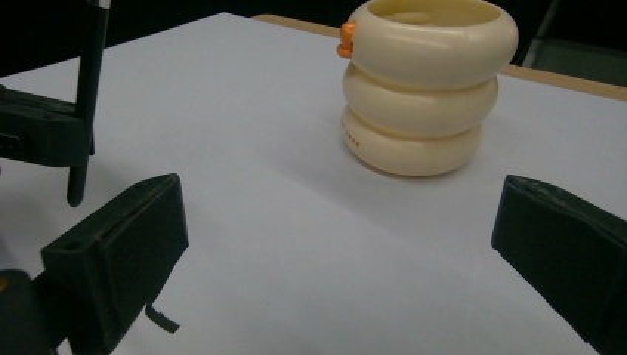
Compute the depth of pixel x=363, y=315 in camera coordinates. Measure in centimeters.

About 15.4 cm

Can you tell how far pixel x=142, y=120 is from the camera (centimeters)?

About 29.5 cm

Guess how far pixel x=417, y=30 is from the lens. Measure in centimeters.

About 16.8 cm

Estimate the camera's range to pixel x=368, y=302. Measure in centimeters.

About 15.9 cm

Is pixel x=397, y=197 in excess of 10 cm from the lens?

Yes

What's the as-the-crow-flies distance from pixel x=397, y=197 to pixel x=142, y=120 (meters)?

About 0.237 m

